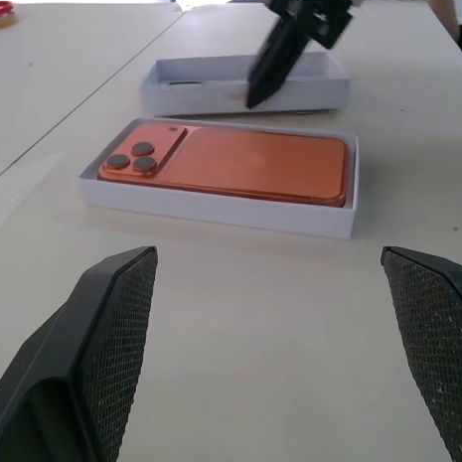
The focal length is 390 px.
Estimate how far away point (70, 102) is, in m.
0.40
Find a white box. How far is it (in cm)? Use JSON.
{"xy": [323, 221], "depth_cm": 22.5}
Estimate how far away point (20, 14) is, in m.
0.73
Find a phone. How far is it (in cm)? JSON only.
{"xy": [212, 159], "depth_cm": 26.0}
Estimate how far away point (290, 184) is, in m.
0.23
